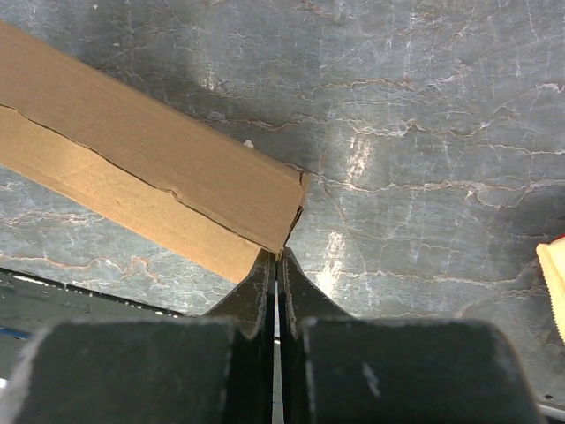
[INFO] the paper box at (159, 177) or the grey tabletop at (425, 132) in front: paper box
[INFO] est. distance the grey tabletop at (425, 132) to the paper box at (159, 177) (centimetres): 17.2
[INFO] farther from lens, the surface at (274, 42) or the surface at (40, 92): surface at (274, 42)
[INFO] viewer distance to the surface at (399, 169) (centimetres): 23.8
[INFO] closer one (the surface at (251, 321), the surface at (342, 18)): surface at (251, 321)
